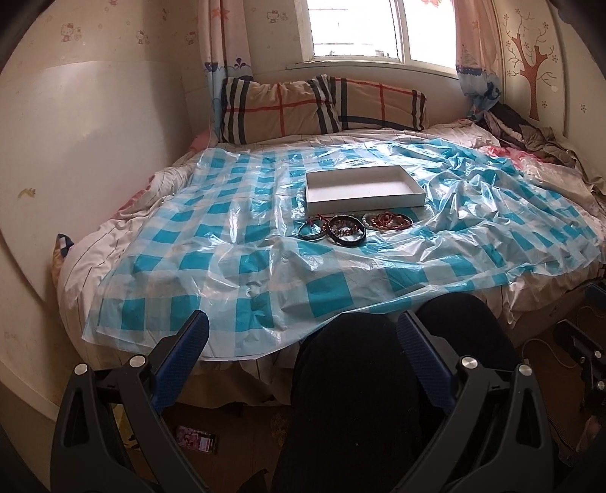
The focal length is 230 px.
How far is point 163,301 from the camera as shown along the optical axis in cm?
32.2

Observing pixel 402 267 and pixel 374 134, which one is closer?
pixel 402 267

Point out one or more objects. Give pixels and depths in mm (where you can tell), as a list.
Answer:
- blue-grey bangle (311, 232)
- shallow white box (362, 187): 615 mm
- blue checked plastic sheet (235, 258): 418 mm
- phone (197, 444)
- dark bangle (347, 234)

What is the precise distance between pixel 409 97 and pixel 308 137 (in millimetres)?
685

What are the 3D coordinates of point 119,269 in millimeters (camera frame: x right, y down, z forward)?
(-373, 47, 370)

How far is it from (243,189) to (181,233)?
25.4 centimetres

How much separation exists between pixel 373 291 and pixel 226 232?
33.6cm

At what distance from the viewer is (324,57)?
1.149 m

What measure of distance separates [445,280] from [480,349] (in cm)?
12.3

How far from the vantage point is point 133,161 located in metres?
0.765

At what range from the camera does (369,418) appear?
153mm

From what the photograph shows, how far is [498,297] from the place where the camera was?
0.892ft

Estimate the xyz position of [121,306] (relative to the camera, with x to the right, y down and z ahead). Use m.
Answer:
(-0.321, 0.107, 0.314)

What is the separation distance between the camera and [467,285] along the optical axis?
0.269 m

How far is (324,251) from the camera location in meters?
0.384

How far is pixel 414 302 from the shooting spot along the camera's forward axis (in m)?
0.269

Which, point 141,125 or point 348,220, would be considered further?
point 141,125

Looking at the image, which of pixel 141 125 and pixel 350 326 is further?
pixel 141 125
